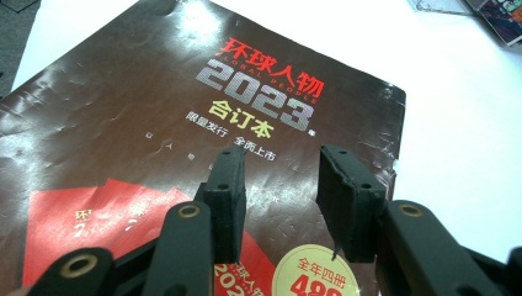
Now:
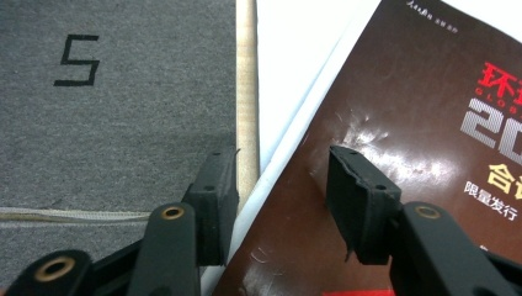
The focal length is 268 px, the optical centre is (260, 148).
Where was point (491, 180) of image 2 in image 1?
[212, 111]
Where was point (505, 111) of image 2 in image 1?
[236, 67]
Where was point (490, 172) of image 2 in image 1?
[212, 105]
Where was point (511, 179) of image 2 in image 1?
[229, 110]
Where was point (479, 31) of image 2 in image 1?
[230, 17]
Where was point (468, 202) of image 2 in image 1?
[187, 125]
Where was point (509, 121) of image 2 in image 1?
[237, 73]
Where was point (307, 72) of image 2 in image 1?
[75, 42]
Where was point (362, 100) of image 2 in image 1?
[111, 58]
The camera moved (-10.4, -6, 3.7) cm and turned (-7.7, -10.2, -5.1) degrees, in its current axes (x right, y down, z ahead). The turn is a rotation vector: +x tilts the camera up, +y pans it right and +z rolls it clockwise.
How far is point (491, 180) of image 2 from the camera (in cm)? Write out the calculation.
Match in image 1: (212, 111)
Lens distortion: small
Corrected for the turn = (212, 111) rotated by (7.7, 10.2, 5.1) degrees = (265, 72)
Parallax in x = 265 - 491 = -226 px
Pixels from centre = 265 - 260 = 5 px
Depth = (focal length * move right - pixels from centre * move ahead) / parallax = (268 * (-10.4) - 5 * 3.7) / (-226) = (-2787.2 - 18.5) / (-226) = -2805.7 / (-226) = 12.4 cm
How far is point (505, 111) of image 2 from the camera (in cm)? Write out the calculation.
Match in image 1: (236, 67)
Lens distortion: small
Corrected for the turn = (236, 67) rotated by (7.7, 10.2, 5.1) degrees = (293, 26)
Parallax in x = 293 - 505 = -212 px
Pixels from centre = 293 - 260 = 33 px
Depth = (focal length * move right - pixels from centre * move ahead) / parallax = (268 * (-10.4) - 33 * 3.7) / (-212) = (-2787.2 - 122.1) / (-212) = -2909.3 / (-212) = 13.7 cm
